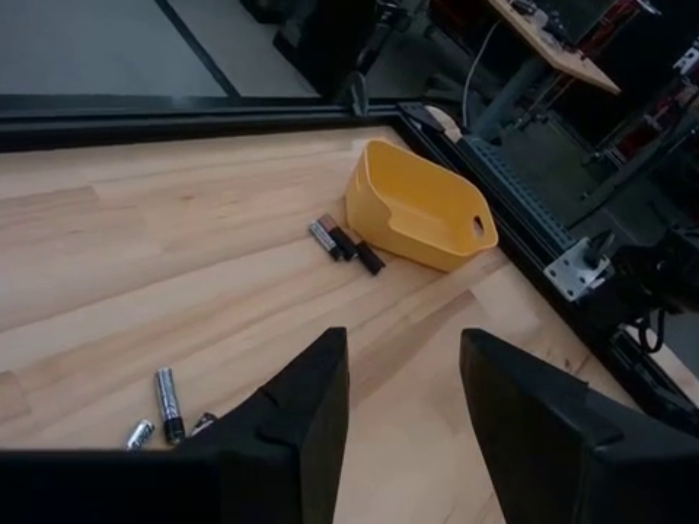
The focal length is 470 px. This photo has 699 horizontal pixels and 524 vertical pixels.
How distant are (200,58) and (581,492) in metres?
2.294

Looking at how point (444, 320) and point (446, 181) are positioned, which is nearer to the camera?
point (444, 320)

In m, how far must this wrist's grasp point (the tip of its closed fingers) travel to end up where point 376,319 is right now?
0.296

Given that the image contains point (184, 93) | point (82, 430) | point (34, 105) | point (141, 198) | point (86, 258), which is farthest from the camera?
point (184, 93)

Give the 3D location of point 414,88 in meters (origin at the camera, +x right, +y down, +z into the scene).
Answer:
(0.411, -1.100, 2.974)

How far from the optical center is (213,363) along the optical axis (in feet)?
1.007

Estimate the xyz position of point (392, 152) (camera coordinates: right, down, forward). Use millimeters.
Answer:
(45, -113, 487)

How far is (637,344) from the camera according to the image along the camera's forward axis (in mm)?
559

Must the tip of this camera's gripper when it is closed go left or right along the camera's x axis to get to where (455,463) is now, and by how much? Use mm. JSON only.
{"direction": "right", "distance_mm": 66}

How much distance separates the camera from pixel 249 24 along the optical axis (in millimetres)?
2481

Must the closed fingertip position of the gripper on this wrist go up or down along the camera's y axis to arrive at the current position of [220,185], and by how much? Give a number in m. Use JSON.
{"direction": "up", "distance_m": 0.086}

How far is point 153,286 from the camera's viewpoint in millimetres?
321

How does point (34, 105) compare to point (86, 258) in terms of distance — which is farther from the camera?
point (34, 105)

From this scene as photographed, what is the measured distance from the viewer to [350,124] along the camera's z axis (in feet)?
1.917

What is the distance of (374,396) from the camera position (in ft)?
1.157

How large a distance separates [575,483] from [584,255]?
65.0cm

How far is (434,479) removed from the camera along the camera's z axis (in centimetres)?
33.3

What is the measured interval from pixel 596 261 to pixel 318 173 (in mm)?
404

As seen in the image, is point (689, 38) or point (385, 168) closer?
point (385, 168)

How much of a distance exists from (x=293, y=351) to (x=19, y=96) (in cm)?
156.0

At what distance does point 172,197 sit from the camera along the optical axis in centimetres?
37.8

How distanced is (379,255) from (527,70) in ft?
8.125

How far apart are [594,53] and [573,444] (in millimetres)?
3513

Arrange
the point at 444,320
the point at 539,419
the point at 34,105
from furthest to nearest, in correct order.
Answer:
the point at 34,105 → the point at 444,320 → the point at 539,419

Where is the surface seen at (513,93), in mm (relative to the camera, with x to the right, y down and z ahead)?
(922, -946, 2628)

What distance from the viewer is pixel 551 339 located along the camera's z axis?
518 millimetres

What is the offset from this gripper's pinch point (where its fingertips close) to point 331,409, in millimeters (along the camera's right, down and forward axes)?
(-16, 4, -31)
